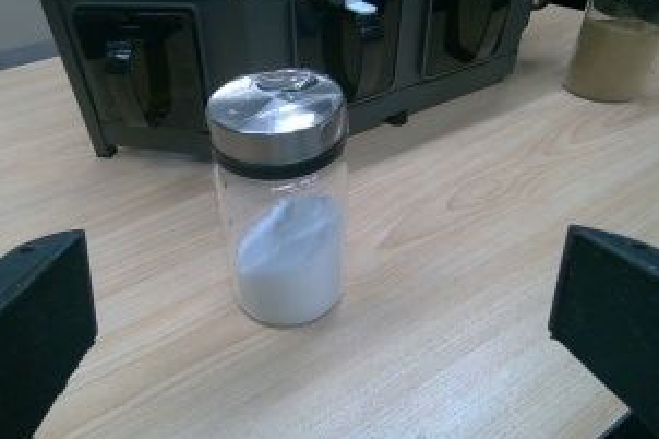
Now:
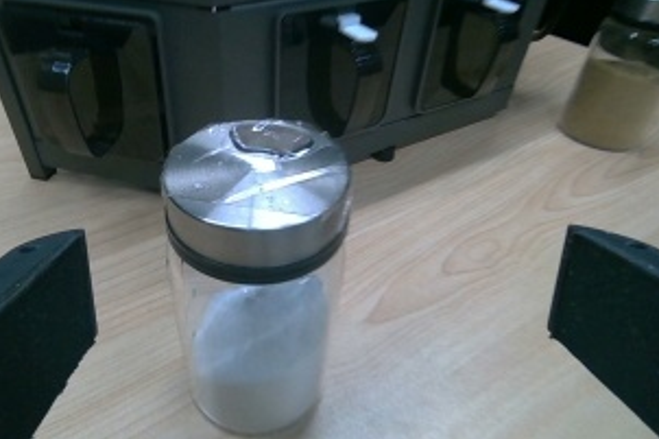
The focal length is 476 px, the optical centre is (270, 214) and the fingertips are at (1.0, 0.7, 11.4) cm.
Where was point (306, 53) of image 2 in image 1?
[320, 31]
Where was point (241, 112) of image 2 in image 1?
[263, 69]
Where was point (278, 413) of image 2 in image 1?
[304, 306]
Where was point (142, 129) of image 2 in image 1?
[187, 107]
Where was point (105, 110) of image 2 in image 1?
[156, 94]
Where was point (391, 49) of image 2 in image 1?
[393, 22]
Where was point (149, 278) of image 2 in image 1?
[200, 223]
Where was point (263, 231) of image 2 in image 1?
[279, 134]
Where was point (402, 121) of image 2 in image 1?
[410, 87]
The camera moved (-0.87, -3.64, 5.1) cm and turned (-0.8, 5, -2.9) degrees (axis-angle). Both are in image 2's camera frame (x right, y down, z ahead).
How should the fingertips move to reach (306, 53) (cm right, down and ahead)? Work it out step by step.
Match in image 1: (320, 31)
Lens distortion: small
Without the rotation = (320, 31) rotated by (0.8, -5, 2.9) degrees = (288, 26)
Shift in y = 26 − 53 = -27 px
Pixels from centre = 26 − 214 = -188 px
Depth = (focal length × move down − pixels from centre × move ahead) / shift = (476 × (-3.64) − (-188) × 5.1) / (-27) = (-1732.64 − (-958.8)) / (-27) = -773.84 / (-27) = 28.7 cm
Right of the camera = (x − centre x) × depth / focal length = (306 − 270) × 28.7 / 476 = 2.2 cm
Down from the camera = (y − centre y) × depth / focal length = (53 − 214) × 28.7 / 476 = -9.7 cm
Offset = (right, down, depth) − fingertips = (2.2, -9.7, 28.7) − (1.0, 0.7, 11.4) = (1.2, -10.4, 17.3) cm
Would the fingertips close on that exact spot? no
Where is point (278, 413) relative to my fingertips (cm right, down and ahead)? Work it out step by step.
Match in image 1: (304, 306)
Lens distortion: small
Without the rotation = (304, 306) rotated by (0.8, -5, 2.9) degrees = (258, 299)
Shift in y = 299 − 413 = -114 px
Pixels from centre = 299 − 214 = 85 px
Depth = (focal length × move down − pixels from centre × move ahead) / shift = (476 × (-3.64) − 85 × 5.1) / (-114) = (-1732.64 − 433.5) / (-114) = -2166.14 / (-114) = 19.0 cm
Right of the camera = (x − centre x) × depth / focal length = (278 − 270) × 19.0 / 476 = 0.3 cm
Down from the camera = (y − centre y) × depth / focal length = (413 − 214) × 19.0 / 476 = 7.9 cm
Offset = (right, down, depth) − fingertips = (0.3, 7.9, 19.0) − (1.0, 0.7, 11.4) = (-0.7, 7.2, 7.6) cm
Would the fingertips close on that exact spot? no
